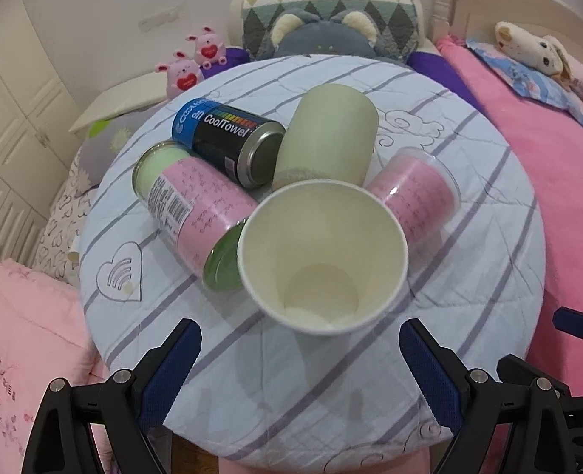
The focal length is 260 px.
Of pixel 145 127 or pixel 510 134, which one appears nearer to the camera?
pixel 145 127

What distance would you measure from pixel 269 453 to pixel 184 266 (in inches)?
6.29

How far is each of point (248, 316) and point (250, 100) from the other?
27.9 cm

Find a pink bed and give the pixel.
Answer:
(580,190)

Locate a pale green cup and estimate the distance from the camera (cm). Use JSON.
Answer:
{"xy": [330, 134], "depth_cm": 17.6}

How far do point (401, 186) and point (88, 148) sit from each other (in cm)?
128.3

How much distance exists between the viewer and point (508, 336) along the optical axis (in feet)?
0.460

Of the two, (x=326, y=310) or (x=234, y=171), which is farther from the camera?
(x=234, y=171)

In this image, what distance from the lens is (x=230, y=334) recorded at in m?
0.174

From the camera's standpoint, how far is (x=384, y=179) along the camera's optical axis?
6.42 inches

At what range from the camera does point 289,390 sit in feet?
0.496

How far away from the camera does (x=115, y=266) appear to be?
0.213 metres

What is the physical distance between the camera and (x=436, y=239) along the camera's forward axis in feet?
0.618

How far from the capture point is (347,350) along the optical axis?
0.161m

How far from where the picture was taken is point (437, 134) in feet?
0.825

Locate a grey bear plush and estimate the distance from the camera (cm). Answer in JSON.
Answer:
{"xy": [321, 36], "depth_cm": 65.6}

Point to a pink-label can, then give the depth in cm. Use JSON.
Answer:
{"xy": [188, 211], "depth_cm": 15.4}

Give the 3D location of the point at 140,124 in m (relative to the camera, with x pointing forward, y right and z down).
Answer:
(0.841, -0.597, -0.447)

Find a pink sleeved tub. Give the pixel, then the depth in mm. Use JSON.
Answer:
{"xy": [414, 199], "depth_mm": 151}

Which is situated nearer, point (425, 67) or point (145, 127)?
point (145, 127)

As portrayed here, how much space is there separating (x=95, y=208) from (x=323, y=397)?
0.324 m

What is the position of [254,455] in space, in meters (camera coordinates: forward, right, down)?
(0.132, -0.027, 0.150)

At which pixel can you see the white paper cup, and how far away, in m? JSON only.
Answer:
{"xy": [321, 262], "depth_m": 0.188}
